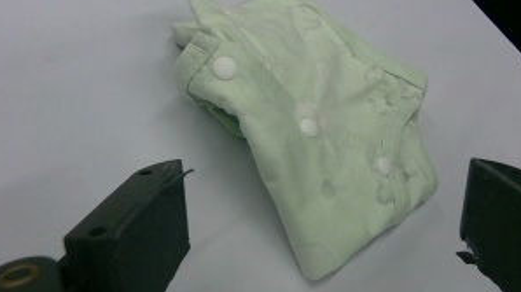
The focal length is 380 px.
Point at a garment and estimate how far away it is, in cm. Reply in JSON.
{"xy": [306, 93], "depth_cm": 18.3}
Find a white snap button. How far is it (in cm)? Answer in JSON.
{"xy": [224, 63], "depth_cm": 15.1}
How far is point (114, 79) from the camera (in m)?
0.170
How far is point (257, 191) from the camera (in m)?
0.177
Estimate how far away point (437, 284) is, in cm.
19.7
